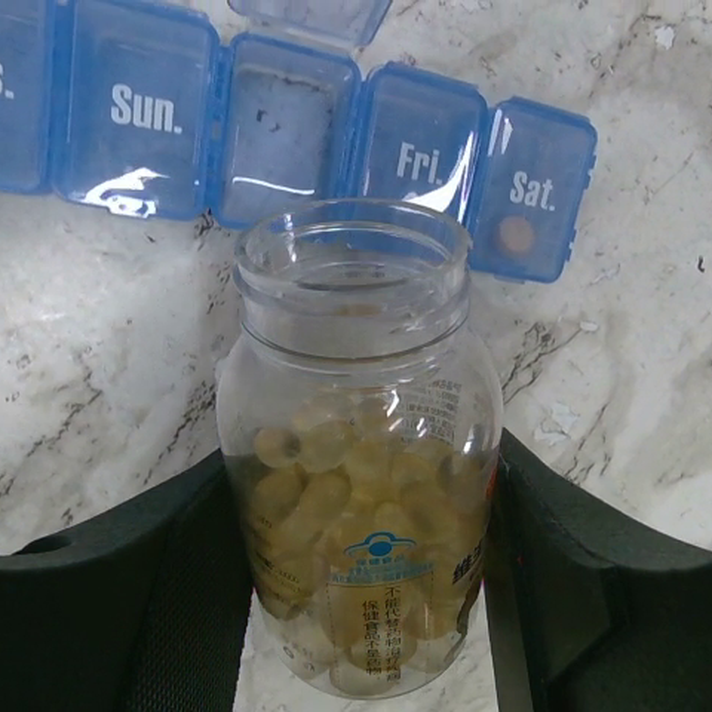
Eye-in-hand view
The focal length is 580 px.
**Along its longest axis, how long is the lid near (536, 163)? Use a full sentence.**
The length of the lid near (536, 163) is about 3.9 cm.

